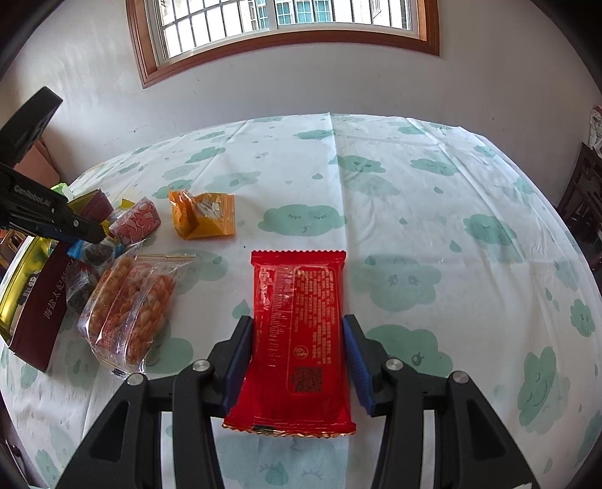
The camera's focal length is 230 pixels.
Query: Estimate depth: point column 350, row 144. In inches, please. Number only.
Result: 11.6
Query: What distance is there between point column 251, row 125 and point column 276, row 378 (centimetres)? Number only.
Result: 46.5
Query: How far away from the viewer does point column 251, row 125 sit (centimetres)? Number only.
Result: 41.2
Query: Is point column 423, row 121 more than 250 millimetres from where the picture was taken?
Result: yes
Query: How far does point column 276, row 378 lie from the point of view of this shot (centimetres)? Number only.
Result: 9.9
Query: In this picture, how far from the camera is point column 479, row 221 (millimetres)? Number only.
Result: 174
